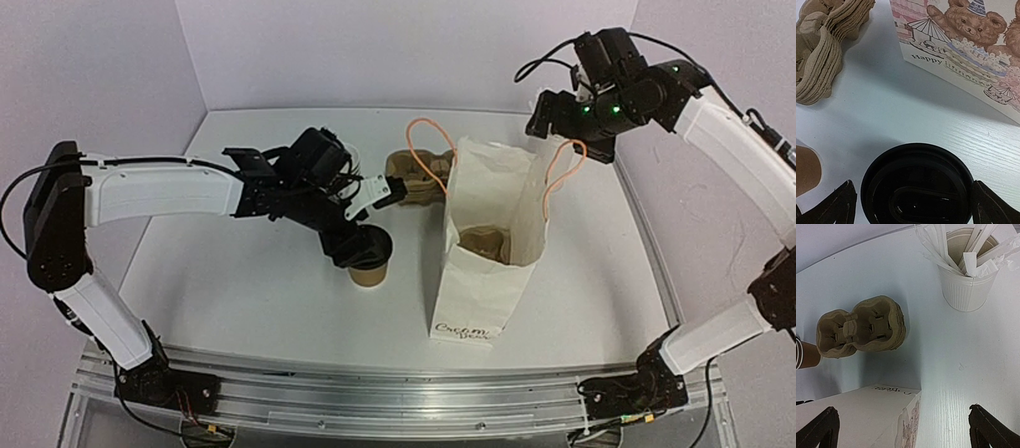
(1) How far apart are the jaw tips and the black lid at (917, 184), in centimetres? Leave out the unit.
Solution: 0.5
